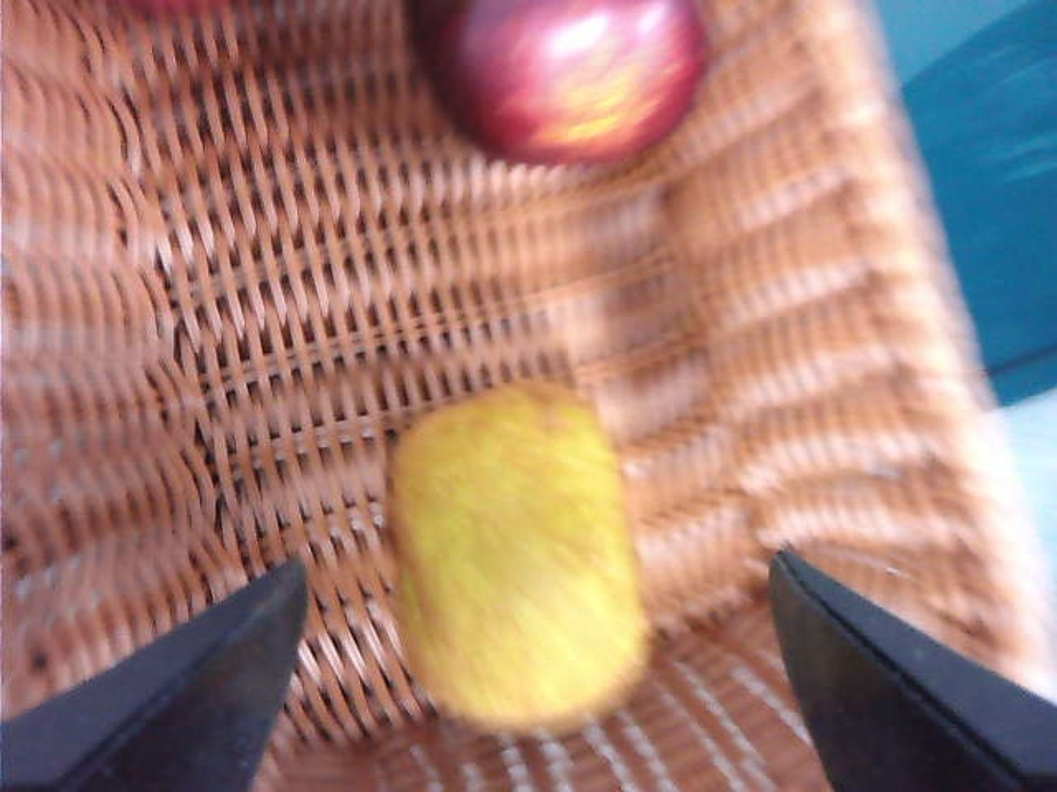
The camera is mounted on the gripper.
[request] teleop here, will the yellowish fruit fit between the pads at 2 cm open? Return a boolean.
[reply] False
